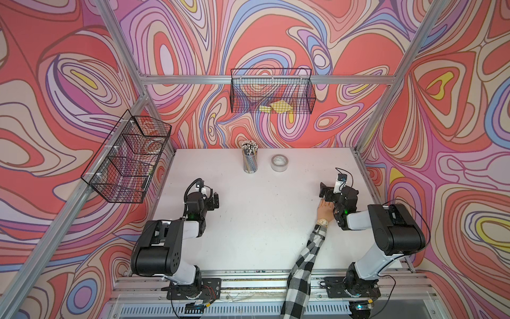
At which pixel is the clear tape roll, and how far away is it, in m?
(279, 162), 1.151 m
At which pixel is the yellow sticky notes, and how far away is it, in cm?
(279, 106), 93.2 cm
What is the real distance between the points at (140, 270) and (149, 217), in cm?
62.2
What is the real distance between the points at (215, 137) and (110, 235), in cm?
70.6
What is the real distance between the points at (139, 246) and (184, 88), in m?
0.770
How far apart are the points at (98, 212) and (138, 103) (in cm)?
49.4
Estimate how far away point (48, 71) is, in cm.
52.2
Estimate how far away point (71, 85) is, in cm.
59.1
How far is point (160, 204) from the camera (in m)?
1.000
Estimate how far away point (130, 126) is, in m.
0.816
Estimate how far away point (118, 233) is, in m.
0.781
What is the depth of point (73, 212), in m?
0.568
